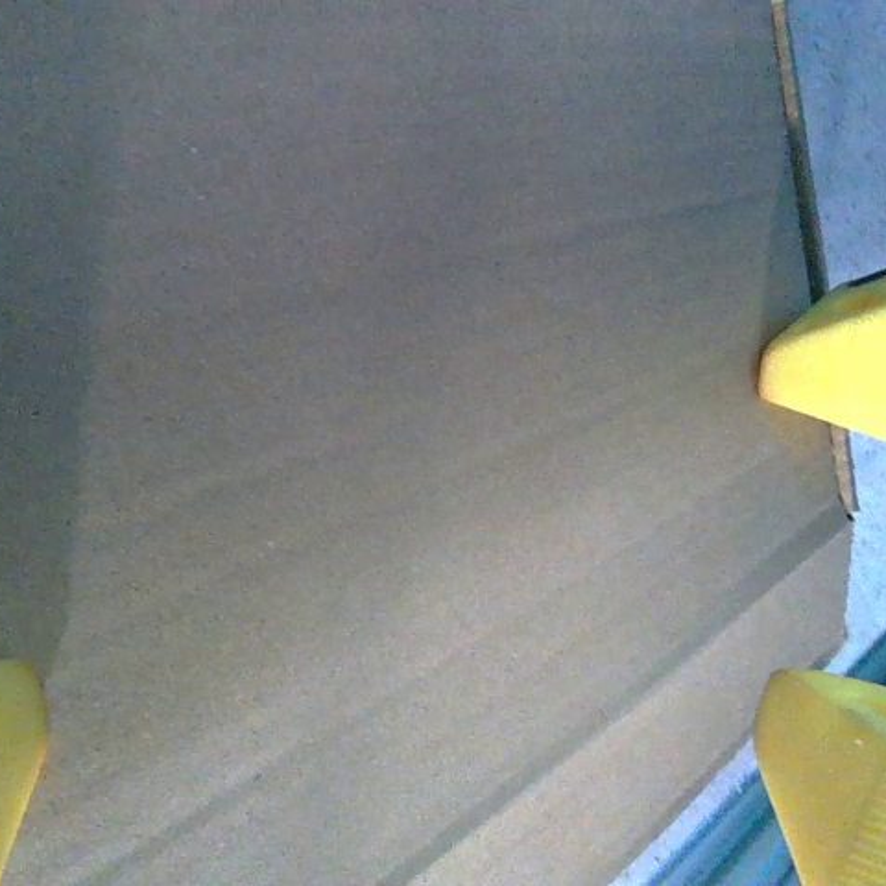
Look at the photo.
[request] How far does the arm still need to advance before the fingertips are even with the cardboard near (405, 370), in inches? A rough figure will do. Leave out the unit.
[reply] 2
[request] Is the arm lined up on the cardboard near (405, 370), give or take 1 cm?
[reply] no
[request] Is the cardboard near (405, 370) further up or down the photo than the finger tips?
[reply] up
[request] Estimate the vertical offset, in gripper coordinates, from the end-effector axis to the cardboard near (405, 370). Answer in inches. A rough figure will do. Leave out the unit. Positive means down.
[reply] -1
